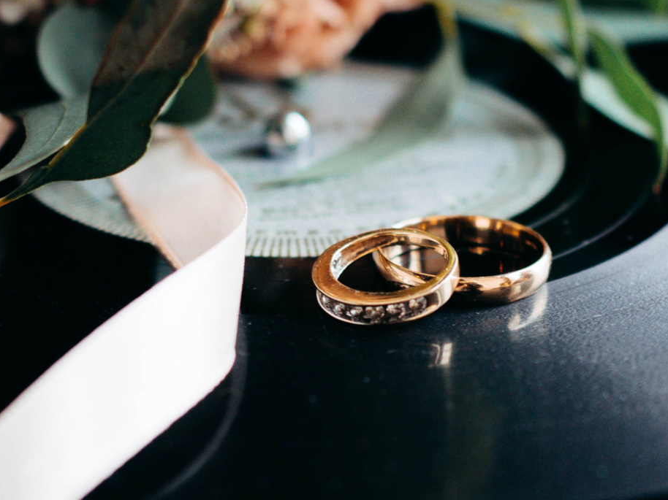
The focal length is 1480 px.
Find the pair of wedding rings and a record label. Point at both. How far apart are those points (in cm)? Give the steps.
Pair of wedding rings: pixel (433, 274), depth ≈ 21.6 cm
Record label: pixel (382, 190), depth ≈ 23.8 cm
Difference across the image ≈ 1.6 cm
Depth difference = 23.8 − 21.6 = 2.2 cm
Distance = √(difference across the image² + depth difference²) = √(1.6² + 2.2²) = 2.7 cm
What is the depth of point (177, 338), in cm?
17.6
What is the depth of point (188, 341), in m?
0.18
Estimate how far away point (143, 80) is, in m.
0.20
